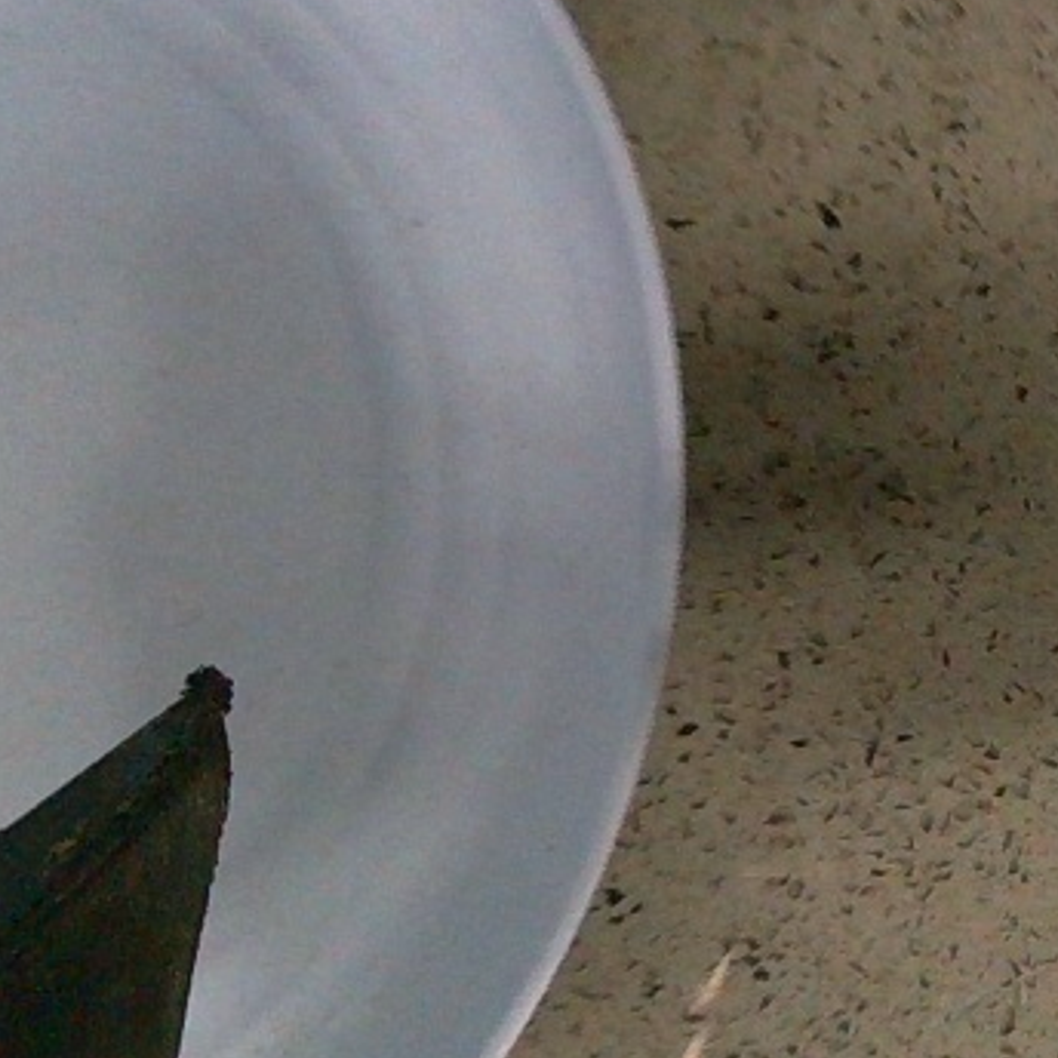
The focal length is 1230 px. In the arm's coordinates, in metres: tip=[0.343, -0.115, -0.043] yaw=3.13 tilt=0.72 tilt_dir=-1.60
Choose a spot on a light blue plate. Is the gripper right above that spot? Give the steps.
Light blue plate: pixel (109, 385)
Going straight down, the gripper lands at: (681, 722)
Error right in the picture ≈ -0.067 m
Error up in the picture ≈ 0.037 m
Picture right, in the arm's axes = (cos(yaw), sin(yaw)) = (cos(3.13), sin(3.13)) = (-1.000, 0.012)
Picture up, in the arm's axes = (-sin(yaw), cos(yaw)) = (-0.012, -1.000)
Move = error right * picture right + error up * picture up = -0.067 * (-1.000, 0.012) + 0.037 * (-0.012, -1.000) = (0.067, -0.038) m
New position = tip + move = (0.343, -0.115) + (0.067, -0.038) = (0.410, -0.153) m
Distance to move = sqrt(0.067^2 + (-0.038)^2) = 0.077 m
Lined up (within 0.02 m)? 0.077 >= 0.02, so no
